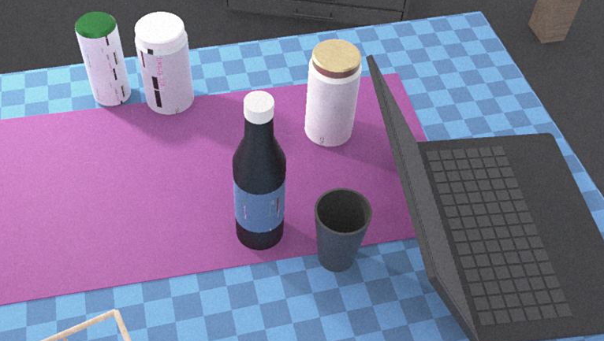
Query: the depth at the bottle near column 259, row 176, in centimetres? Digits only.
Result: 72.0
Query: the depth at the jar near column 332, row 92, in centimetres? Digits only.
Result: 85.4
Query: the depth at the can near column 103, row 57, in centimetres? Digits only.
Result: 89.8
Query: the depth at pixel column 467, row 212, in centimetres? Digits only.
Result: 86.6
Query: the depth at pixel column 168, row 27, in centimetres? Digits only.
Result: 88.0
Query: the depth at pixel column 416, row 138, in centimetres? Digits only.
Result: 96.1
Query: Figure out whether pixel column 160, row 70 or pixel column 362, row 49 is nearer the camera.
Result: pixel column 160, row 70
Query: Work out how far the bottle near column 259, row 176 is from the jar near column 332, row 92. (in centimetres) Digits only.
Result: 19.1
